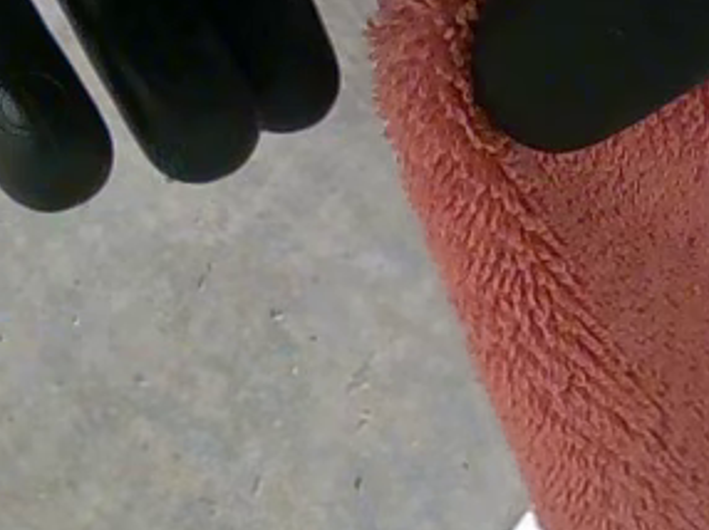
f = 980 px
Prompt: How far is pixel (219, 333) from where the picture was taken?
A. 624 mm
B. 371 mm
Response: A. 624 mm

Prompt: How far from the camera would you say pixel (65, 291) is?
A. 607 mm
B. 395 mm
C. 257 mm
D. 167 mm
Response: A. 607 mm

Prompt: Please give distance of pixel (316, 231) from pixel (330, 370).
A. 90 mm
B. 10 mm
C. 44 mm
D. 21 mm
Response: A. 90 mm

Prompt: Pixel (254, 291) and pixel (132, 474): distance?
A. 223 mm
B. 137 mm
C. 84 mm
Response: B. 137 mm

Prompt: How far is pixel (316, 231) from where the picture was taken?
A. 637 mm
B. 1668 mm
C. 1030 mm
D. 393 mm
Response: A. 637 mm

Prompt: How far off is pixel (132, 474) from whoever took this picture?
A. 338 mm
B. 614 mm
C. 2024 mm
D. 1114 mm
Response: B. 614 mm

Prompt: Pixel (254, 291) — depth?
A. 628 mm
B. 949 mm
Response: A. 628 mm

